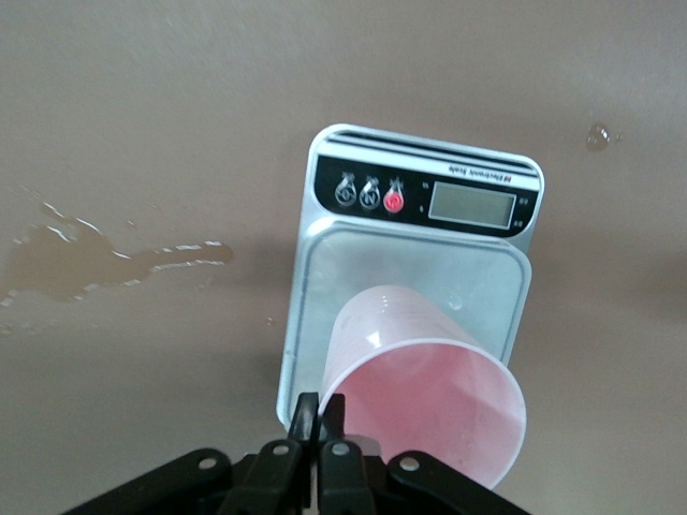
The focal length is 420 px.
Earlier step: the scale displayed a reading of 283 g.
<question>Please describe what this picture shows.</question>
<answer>A black gripper is at the rim of a tilted pink cup above a digital scale, which rests on a brownish-grey surface with some spilled liquid.</answer>
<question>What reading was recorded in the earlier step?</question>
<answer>283 g.</answer>
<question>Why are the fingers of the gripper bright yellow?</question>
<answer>They are black, not yellow.</answer>
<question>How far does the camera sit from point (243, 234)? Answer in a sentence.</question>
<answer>Its depth is about 10.4 in.</answer>
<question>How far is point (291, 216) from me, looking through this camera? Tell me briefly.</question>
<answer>Somewhere near 10.4 in.</answer>
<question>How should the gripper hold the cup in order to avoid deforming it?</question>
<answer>Gently, with light and even pressure.</answer>
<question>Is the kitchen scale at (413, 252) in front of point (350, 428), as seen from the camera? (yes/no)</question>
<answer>no</answer>
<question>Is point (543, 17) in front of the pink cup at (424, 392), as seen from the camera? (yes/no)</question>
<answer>no</answer>
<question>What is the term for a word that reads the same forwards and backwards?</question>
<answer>Such a word is called a palindrome.</answer>
